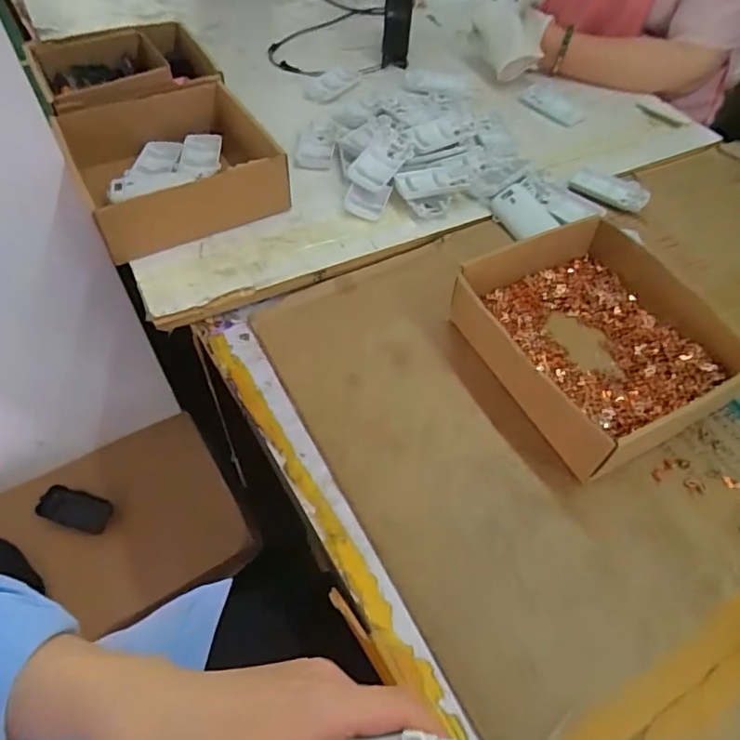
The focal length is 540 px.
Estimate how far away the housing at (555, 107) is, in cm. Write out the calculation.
Edge pixels: (526, 90), (581, 121)
Real span ≈ 9.2 cm
Apparent span = sqrt((581 - 526)^2 + (121 - 90)^2) = 63 px
Depth = focal length * real span / apparent span = 540 * 9.2 / 63 = 78.9 cm
